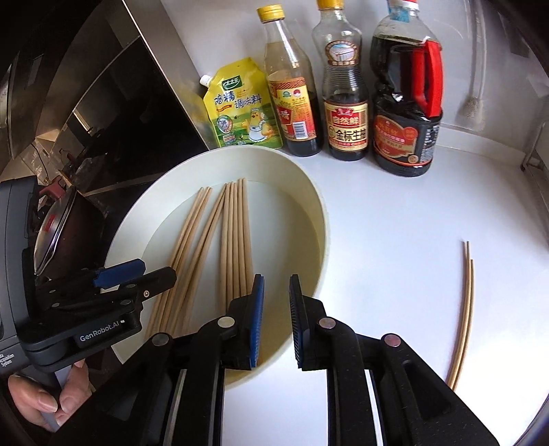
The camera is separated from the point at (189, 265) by 243 millimeters.
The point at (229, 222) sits 258 millimeters from the camera.
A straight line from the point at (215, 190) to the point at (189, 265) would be 120 millimeters long.
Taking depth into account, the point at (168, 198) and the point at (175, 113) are 147 millimeters apart.
